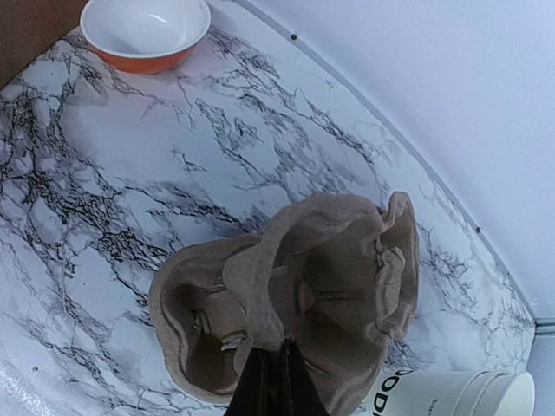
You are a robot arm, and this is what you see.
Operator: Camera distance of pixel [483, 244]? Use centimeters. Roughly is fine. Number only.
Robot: 38
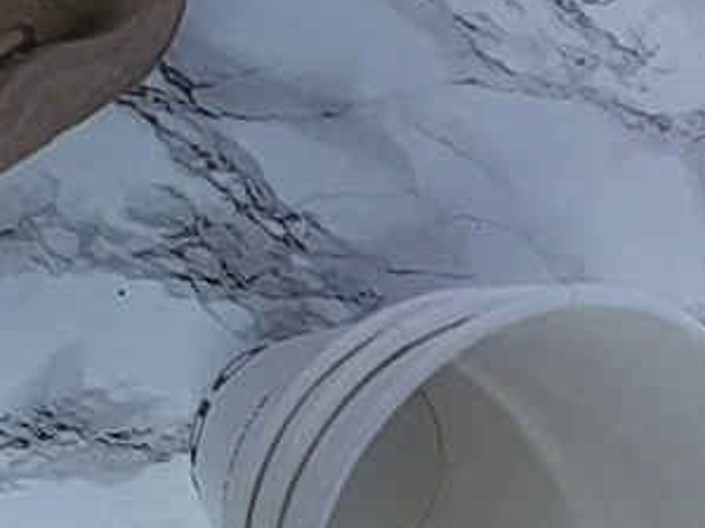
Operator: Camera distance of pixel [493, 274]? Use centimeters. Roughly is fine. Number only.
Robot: 27
